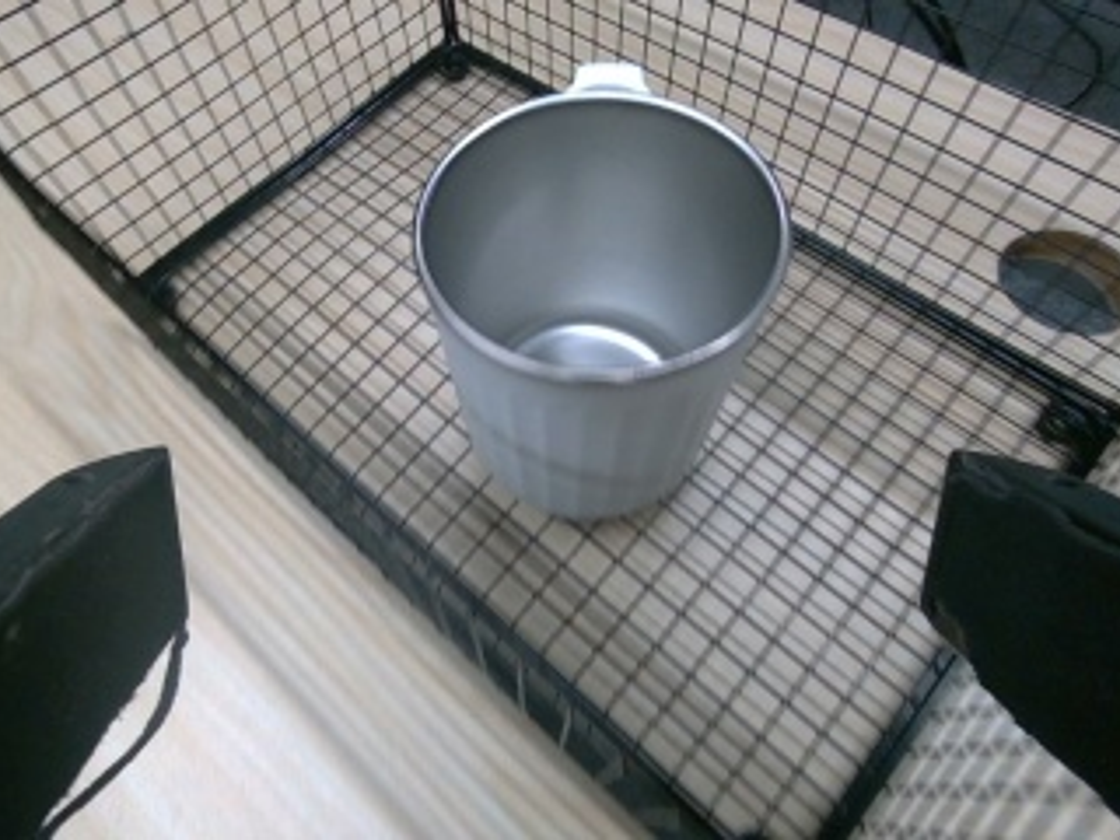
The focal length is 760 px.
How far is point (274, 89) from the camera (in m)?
0.374
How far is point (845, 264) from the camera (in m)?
0.293
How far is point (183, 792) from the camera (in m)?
0.235
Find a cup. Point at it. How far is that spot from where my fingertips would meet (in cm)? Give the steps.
Where the fingertips would meet: at (541, 463), depth ≈ 11.2 cm
Cup: at (600, 316), depth ≈ 27.5 cm
Ahead = object depth - fingertip depth = 27.5 - 11.2 = 16.3 cm
Right of the fingertips ≈ 3.4 cm
Down from the fingertips ≈ -4.4 cm
Distance = √(ahead² + right² + down²) = √(16.3² + 3.4² + (-4.4)²) = 17.2 cm
